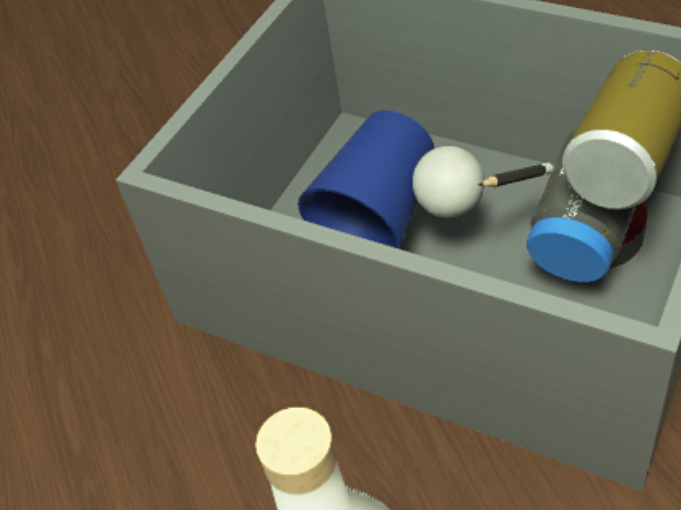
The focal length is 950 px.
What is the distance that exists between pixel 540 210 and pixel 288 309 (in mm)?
206

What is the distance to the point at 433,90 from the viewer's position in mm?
882

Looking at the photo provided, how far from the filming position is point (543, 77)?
809 millimetres

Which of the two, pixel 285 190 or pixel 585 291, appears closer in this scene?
pixel 585 291

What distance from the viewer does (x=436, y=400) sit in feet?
2.322

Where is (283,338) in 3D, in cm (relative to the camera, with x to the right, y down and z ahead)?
(-4.4, 6.5, 74.9)

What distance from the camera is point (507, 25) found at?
786mm

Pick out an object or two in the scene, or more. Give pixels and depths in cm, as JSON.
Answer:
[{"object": "cup", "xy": [371, 181], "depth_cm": 73.3}, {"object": "ball", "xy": [447, 182], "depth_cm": 72.1}, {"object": "can", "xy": [629, 130], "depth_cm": 63.4}]

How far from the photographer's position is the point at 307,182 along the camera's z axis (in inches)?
35.60

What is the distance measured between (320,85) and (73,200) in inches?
10.41

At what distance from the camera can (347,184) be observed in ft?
2.391

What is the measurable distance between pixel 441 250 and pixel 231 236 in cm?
22.7

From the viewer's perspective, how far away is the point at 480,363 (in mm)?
642

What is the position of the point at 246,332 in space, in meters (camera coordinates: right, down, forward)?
(-0.076, 0.062, 0.771)

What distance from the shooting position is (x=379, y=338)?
68.1 centimetres

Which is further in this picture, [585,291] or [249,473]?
[585,291]

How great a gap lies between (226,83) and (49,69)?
404 mm
